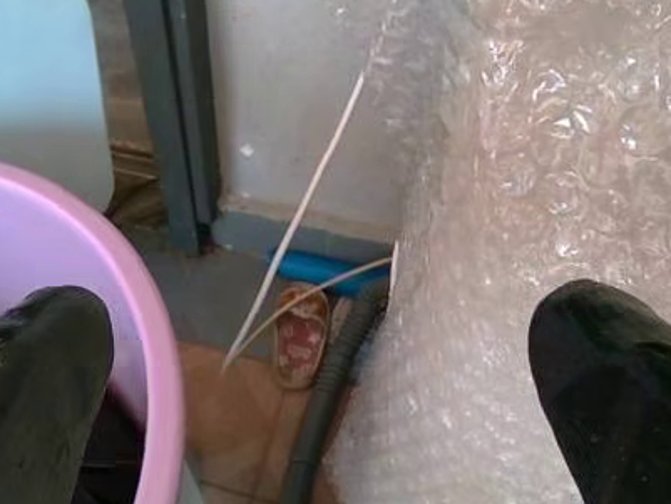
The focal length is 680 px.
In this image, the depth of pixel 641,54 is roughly 5.3 inches.
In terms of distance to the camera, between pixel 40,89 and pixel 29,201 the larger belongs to pixel 40,89.
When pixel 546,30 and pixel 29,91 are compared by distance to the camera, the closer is pixel 546,30.
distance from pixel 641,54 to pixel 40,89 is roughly 14.4 inches
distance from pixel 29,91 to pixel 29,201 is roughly 4.8 inches
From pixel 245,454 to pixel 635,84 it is 30.4 inches.
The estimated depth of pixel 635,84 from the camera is 5.4 inches.
